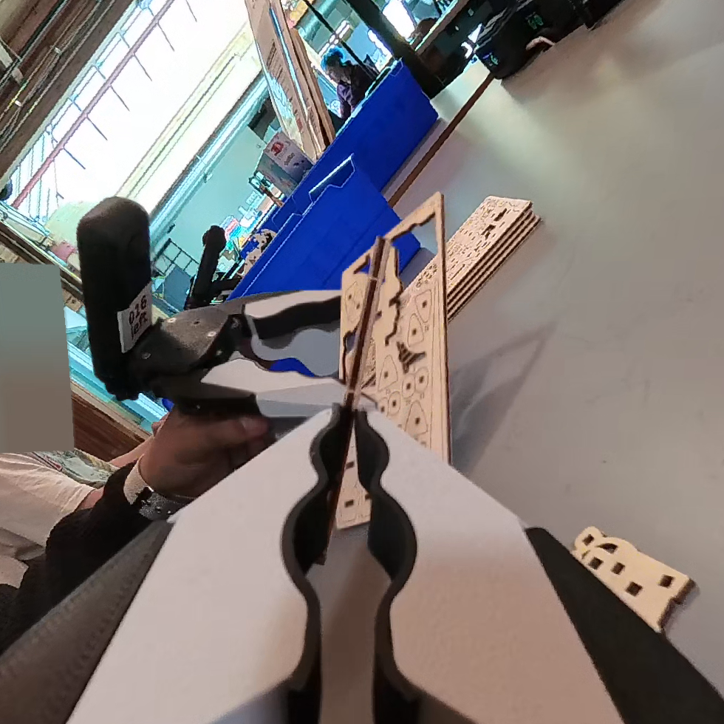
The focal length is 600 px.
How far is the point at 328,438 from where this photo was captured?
4.66 inches

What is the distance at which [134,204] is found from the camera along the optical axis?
0.343 metres

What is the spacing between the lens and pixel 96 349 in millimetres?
366

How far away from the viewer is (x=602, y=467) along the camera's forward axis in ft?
0.654

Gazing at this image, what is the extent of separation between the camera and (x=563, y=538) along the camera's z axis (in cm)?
18.9

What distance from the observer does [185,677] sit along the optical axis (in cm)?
6.4

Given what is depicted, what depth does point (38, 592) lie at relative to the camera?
0.400 meters
